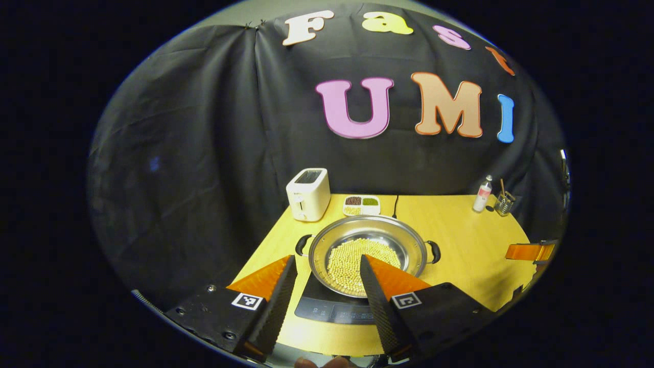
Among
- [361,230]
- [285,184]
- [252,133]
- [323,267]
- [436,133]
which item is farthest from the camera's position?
[285,184]

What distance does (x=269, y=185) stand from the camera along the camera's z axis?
2.525 feet

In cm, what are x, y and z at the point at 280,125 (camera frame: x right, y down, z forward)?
(-21.4, -32.3, 68.3)

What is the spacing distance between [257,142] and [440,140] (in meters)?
0.806

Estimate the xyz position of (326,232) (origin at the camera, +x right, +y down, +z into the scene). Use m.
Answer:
(-0.001, 0.130, 0.399)

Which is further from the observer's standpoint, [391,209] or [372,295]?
[391,209]

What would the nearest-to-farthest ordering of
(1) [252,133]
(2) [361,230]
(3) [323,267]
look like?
(3) [323,267] < (2) [361,230] < (1) [252,133]

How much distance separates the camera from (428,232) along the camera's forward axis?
1.600 ft

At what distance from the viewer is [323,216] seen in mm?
655

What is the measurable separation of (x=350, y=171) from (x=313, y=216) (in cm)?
28.8

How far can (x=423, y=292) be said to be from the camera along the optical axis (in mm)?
62

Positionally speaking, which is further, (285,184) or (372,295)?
(285,184)

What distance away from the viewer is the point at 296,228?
1.960ft

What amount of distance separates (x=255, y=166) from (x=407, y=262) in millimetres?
724

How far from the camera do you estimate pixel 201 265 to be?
0.493 metres

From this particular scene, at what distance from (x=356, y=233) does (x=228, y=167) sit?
58.2 centimetres

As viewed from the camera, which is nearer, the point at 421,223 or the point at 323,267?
the point at 323,267

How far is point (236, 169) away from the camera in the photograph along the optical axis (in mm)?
635

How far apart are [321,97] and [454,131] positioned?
1.918ft

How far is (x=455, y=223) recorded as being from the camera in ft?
1.615

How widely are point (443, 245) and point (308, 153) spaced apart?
69.7cm

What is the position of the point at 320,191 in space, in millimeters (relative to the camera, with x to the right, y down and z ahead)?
(-23, 18, 612)

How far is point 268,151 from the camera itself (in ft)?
2.394
